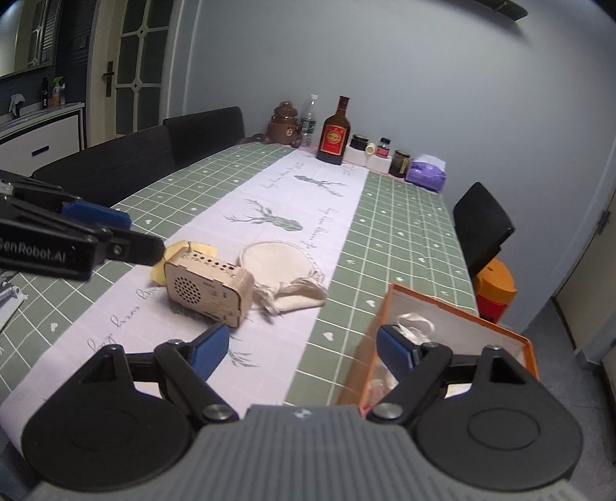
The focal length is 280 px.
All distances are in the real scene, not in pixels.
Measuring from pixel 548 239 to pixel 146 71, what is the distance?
2.302m

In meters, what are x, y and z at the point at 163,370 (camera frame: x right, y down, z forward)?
(-0.042, 0.033, 0.074)

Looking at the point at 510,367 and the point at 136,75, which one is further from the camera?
the point at 136,75

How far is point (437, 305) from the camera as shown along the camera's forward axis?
0.300 meters

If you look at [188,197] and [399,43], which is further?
[399,43]

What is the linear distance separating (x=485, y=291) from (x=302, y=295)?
2.731 ft

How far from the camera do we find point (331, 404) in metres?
0.298

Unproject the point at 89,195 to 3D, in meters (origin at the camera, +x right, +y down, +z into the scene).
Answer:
(-0.448, -0.134, 0.472)

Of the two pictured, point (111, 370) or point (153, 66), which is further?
point (153, 66)

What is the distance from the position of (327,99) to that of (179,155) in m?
0.628

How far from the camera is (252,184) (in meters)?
0.716

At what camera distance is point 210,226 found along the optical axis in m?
0.531

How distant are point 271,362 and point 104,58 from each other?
2.053 m

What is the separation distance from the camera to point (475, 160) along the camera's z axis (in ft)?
3.167

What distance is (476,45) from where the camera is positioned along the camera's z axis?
0.713m

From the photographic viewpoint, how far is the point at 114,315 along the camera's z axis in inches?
12.64

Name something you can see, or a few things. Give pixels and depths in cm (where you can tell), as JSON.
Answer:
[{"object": "orange box", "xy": [458, 308]}, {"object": "white runner", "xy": [270, 193], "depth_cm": 69.2}, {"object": "cream cloth pouch", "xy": [281, 270], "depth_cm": 46.2}, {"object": "yellow cloth", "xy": [158, 272]}, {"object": "small wooden radio", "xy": [210, 287], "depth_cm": 32.4}]

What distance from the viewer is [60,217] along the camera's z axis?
93 millimetres
